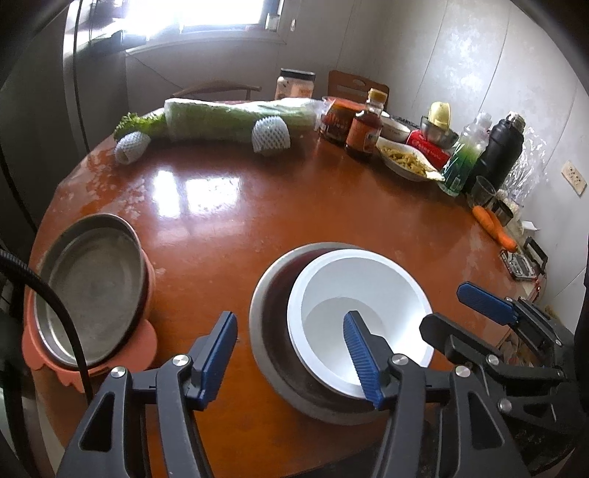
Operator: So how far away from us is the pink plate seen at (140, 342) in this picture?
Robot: 124 mm
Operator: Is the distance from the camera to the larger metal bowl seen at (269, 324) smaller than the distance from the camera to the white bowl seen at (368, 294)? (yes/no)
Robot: yes
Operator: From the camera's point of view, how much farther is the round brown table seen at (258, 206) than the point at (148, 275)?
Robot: 121 mm
